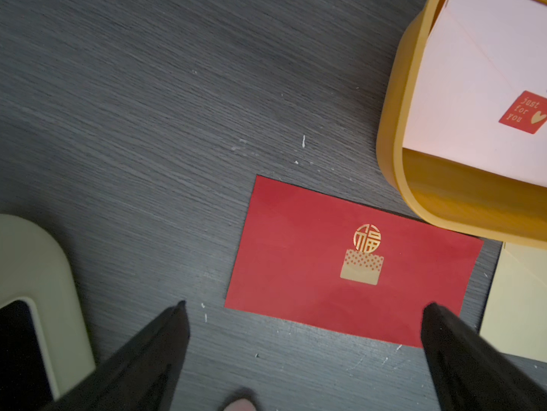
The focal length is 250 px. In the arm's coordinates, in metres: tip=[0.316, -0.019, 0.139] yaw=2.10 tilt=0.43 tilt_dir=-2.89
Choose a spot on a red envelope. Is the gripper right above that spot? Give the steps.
Red envelope: at (284, 242)
Where the gripper would land: (281, 233)
Gap right in the picture ≈ 0.003 m
Gap up in the picture ≈ -0.007 m
Picture right, in the arm's axes = (cos(yaw), sin(yaw)) = (cos(2.10), sin(2.10)) = (-0.505, 0.863)
Picture up, in the arm's axes = (-sin(yaw), cos(yaw)) = (-0.863, -0.505)
Move = gap right · picture right + gap up · picture up = 0.003 · (-0.505, 0.863) + (-0.007) · (-0.863, -0.505) = (0.005, 0.006) m
Goal = tip + move = (0.316, -0.019) + (0.005, 0.006) = (0.321, -0.013) m
Distance to move = √(0.005² + 0.006²) = 0.008 m
Lined up (within 0.02 m)? 0.008 < 0.02, so yes
